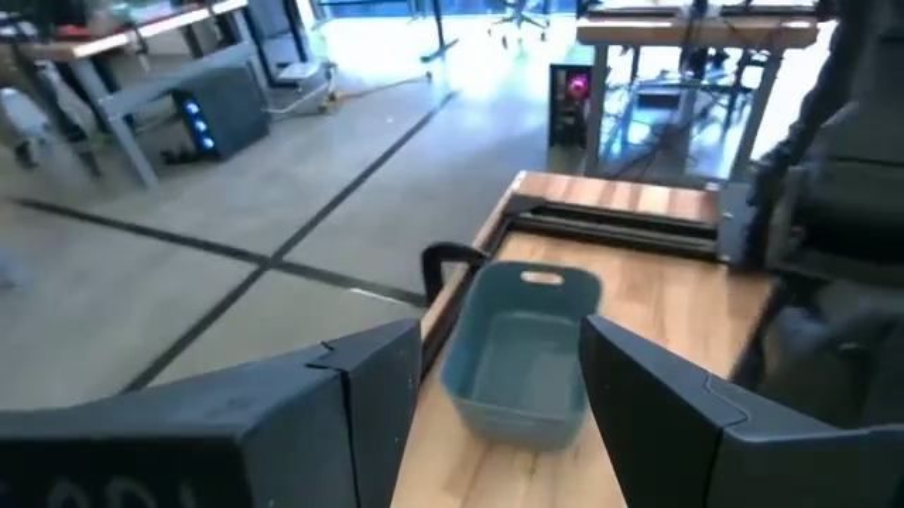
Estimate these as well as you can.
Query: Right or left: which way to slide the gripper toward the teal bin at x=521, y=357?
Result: right
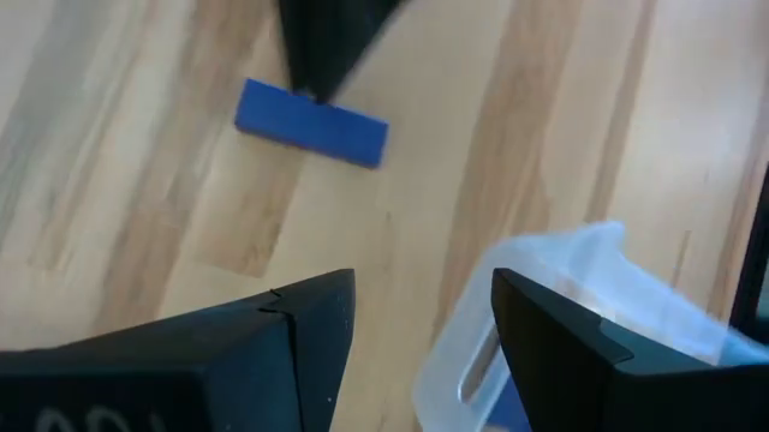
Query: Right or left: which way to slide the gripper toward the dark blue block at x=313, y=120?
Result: left
